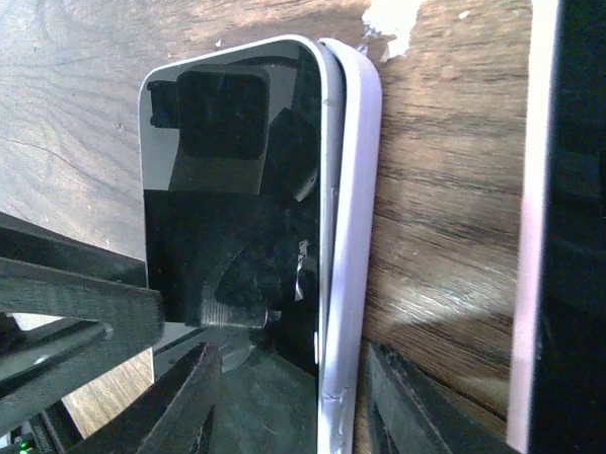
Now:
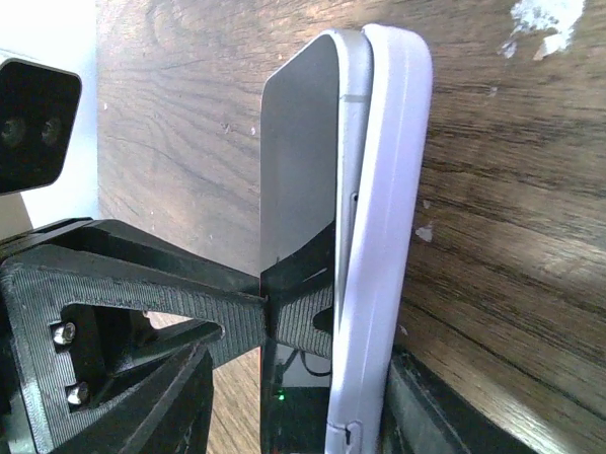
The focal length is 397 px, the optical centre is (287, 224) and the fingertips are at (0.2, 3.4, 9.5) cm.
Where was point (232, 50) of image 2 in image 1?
[124, 47]
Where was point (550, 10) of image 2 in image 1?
[391, 18]
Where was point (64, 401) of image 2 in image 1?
out of view
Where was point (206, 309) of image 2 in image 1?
[86, 306]
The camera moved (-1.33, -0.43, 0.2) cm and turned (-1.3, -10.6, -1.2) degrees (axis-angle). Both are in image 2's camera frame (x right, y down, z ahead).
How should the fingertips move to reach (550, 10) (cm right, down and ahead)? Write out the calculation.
Same point in image 1: (391, 18)
Lens distortion: small
Corrected for the turn = (391, 18) rotated by (1.3, 10.6, 1.2) degrees = (481, -6)
Disparity in x = 481 − 550 = -69 px
Pixels from centre = 481 − 287 = 194 px
Depth = (focal length × move right − pixels from centre × move ahead) / disparity = (397 × (-1.33) − 194 × 0.2) / (-69) = (-528.01 − 38.8) / (-69) = -566.81 / (-69) = 8.2 cm
Right of the camera = (x − centre x) × depth / focal length = (550 − 287) × 8.2 / 397 = 5.4 cm
Down from the camera = (y − centre y) × depth / focal length = (10 − 224) × 8.2 / 397 = -4.4 cm
Offset = (right, down, depth) − fingertips = (5.4, -4.4, 8.2) − (0.2, 3.4, 9.5) = (5.2, -7.8, -1.3) cm
Between the fingers? no
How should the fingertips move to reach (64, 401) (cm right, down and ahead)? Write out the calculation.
Same point in image 1: out of view, so can't triangulate
Depth by eye ≈ 11.6 cm
Right of the camera = (x − centre x) × depth / focal length = (64 − 287) × 11.6 / 397 = -6.5 cm
Down from the camera = (y − centre y) × depth / focal length = (401 − 224) × 11.6 / 397 = 5.2 cm
Offset = (right, down, depth) − fingertips = (-6.5, 5.2, 11.6) − (0.2, 3.4, 9.5) = (-6.7, 1.8, 2.1) cm
Between the fingers? no
